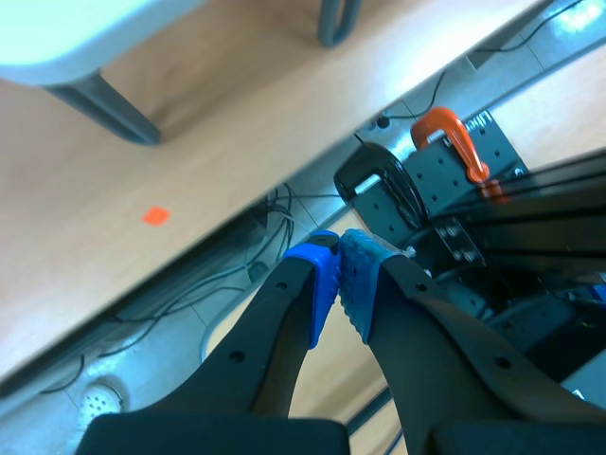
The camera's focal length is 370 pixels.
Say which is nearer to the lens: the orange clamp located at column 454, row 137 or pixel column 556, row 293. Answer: Pixel column 556, row 293.
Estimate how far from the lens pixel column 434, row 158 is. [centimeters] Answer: 42 cm.
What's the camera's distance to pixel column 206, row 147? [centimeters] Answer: 43 cm.
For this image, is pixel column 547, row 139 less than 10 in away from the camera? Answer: No.
